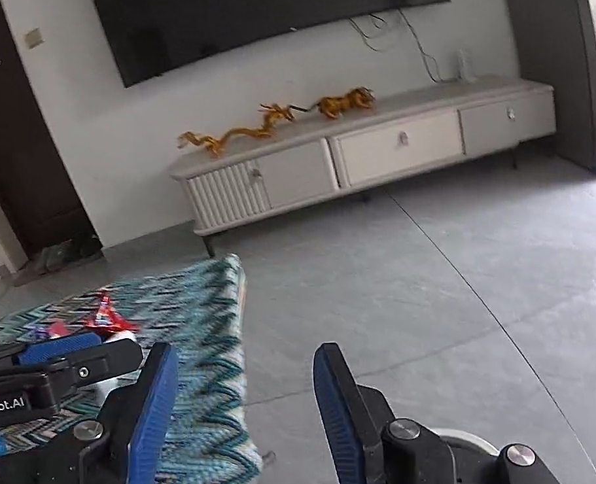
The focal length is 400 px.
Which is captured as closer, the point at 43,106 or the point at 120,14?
the point at 120,14

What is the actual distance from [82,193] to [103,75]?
62.4 centimetres

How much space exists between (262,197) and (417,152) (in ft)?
2.281

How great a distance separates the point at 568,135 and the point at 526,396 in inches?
57.20

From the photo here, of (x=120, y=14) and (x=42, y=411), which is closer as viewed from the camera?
(x=42, y=411)

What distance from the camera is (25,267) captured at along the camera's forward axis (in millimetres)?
2397

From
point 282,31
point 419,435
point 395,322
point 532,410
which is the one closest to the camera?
point 419,435

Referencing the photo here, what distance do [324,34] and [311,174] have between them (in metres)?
0.667

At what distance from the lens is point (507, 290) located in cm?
108.9

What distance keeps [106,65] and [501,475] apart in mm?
1953

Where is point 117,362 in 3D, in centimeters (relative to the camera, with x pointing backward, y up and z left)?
(-18.9, -6.3, 9.3)

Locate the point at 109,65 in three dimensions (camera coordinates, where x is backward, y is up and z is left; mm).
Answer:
(-1567, 821, 834)

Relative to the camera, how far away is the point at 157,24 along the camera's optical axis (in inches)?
58.04

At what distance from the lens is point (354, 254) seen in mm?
1477

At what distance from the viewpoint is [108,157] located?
176.4 cm

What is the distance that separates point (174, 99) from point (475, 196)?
54.83 inches

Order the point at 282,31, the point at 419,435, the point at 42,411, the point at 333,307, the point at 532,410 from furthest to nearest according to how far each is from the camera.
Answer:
the point at 282,31, the point at 333,307, the point at 532,410, the point at 42,411, the point at 419,435

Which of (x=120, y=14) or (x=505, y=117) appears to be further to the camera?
(x=505, y=117)

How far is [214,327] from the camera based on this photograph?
49.7cm

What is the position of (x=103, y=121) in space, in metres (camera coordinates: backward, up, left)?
(-1.680, 0.579, 0.899)

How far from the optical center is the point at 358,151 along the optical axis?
1621mm

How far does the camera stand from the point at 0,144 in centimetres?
216.9

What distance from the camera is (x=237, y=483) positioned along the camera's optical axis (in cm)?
31.7
